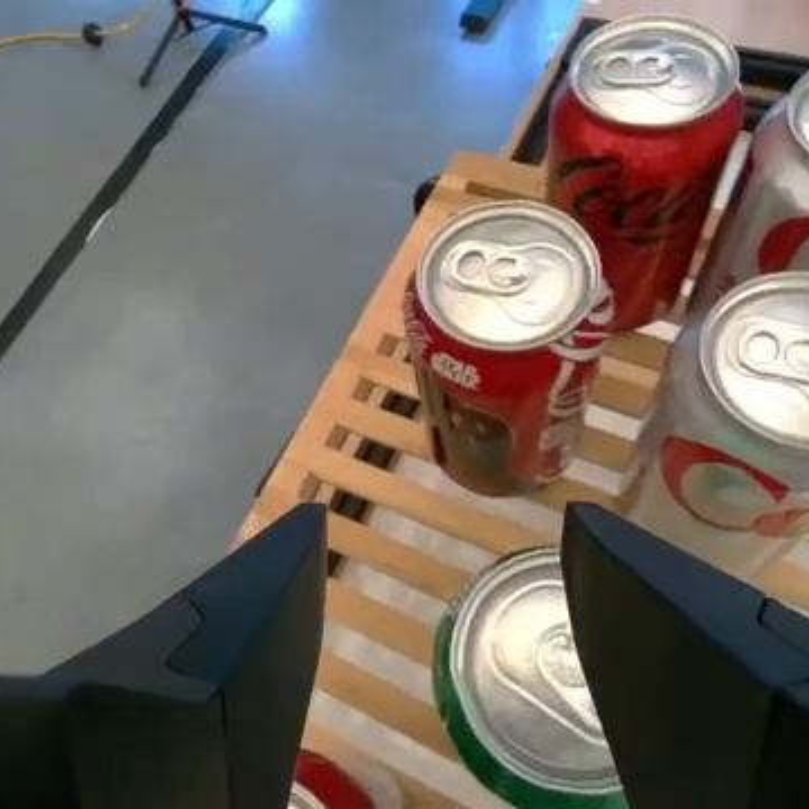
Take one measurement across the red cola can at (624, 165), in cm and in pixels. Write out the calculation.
Real size ≈ 6.2 cm
Edges: (549, 139), (712, 197)
Apparent size = √((712 - 549)² + (197 - 139)²) = 173 px
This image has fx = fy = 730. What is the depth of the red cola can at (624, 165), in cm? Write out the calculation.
Distance = focal length × real size / apparent size = 730 × 6.2 / 173 = 26.2 cm
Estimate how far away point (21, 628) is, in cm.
137.5
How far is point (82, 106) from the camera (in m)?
2.088
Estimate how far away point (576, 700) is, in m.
0.163
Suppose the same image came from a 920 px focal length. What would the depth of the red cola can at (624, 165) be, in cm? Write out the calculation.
Distance = focal length × real size / apparent size = 920 × 6.2 / 173 = 33.0 cm
